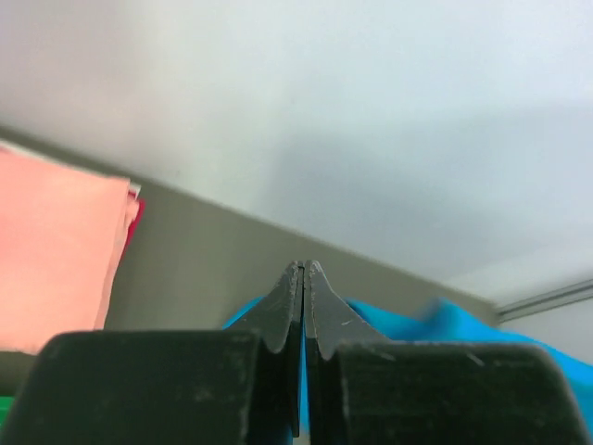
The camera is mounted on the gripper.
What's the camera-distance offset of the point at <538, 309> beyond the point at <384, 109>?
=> 40.8 cm
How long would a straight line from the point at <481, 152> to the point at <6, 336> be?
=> 59.8 cm
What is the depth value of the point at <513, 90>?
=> 41.0 cm
